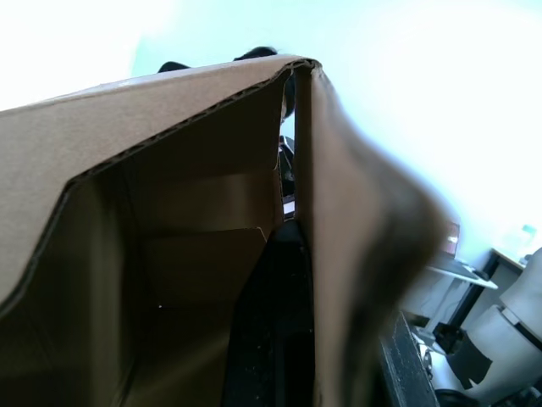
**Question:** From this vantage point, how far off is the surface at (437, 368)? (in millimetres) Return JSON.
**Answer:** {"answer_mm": 368}

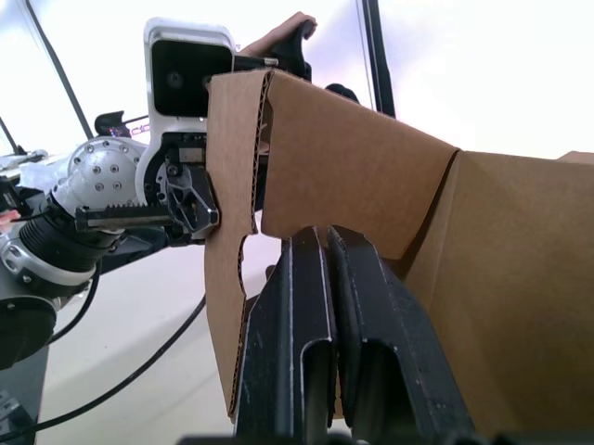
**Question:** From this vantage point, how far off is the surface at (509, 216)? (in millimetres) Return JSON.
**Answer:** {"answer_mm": 102}

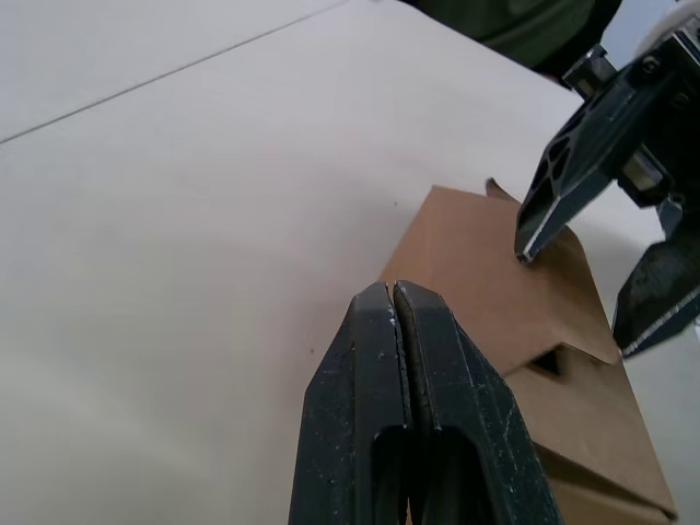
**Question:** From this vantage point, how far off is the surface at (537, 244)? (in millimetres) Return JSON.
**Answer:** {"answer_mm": 122}

